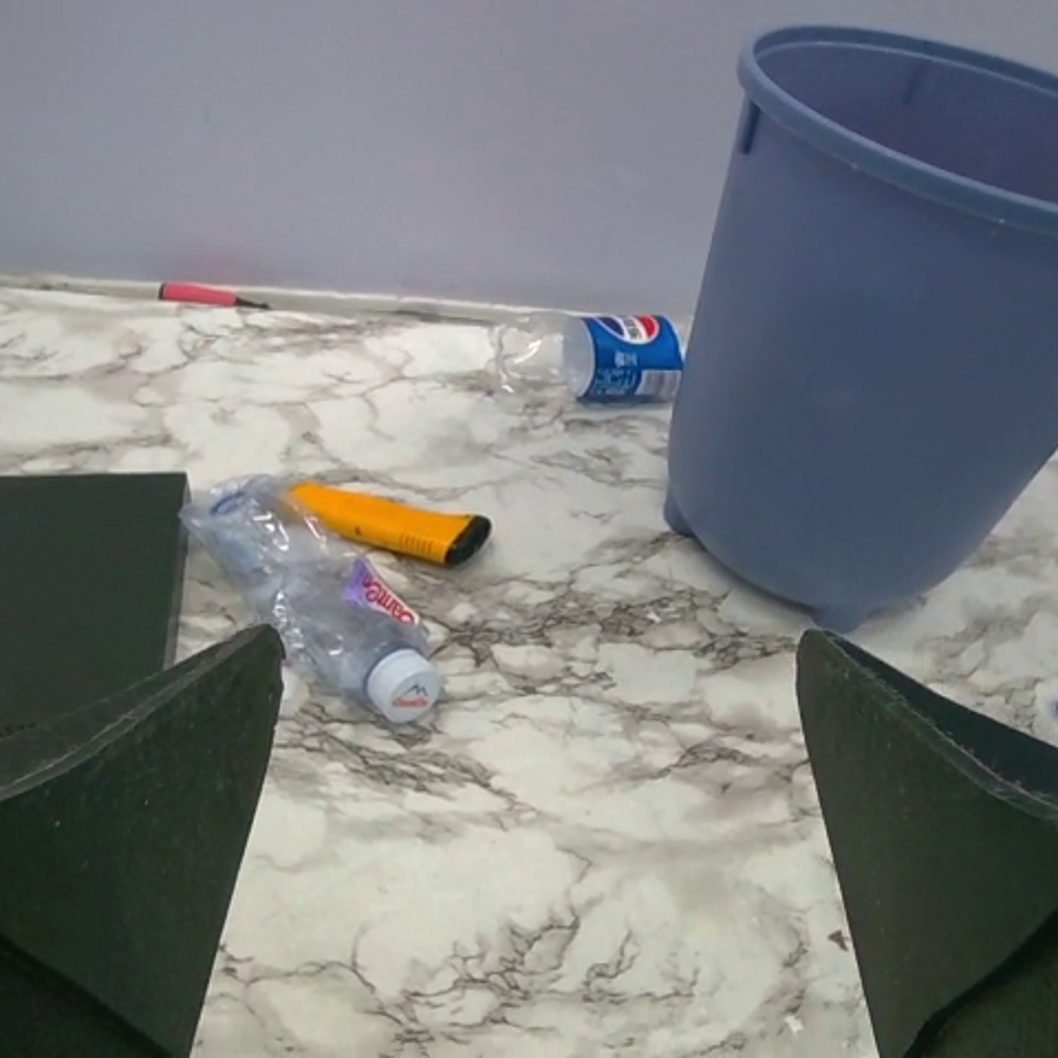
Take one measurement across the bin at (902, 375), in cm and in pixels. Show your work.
Actual size ≈ 30.8 cm
Opposite edges: (916, 593), (1016, 62)
Apparent size = √((1016 - 916)² + (593 - 62)²) = 540 px
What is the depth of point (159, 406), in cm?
57.1
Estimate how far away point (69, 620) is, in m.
0.41
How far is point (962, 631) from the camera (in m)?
0.55
